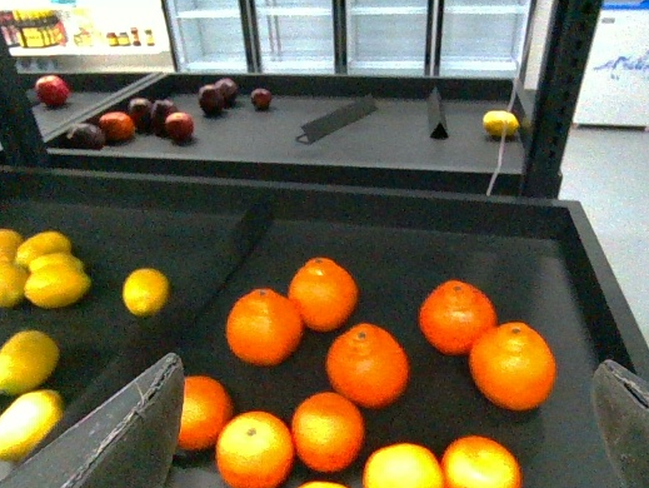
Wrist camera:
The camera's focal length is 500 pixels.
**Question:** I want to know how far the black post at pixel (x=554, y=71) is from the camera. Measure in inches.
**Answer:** 32.0 in

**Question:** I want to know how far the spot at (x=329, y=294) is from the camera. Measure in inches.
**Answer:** 26.1 in

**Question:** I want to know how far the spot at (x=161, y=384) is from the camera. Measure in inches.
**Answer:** 3.5 in

